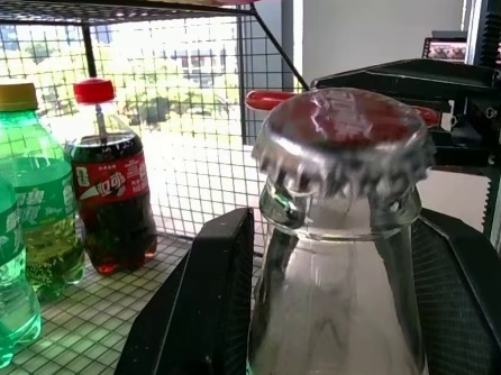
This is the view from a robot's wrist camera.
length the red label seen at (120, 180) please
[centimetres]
5.3 cm
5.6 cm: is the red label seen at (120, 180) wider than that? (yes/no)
no
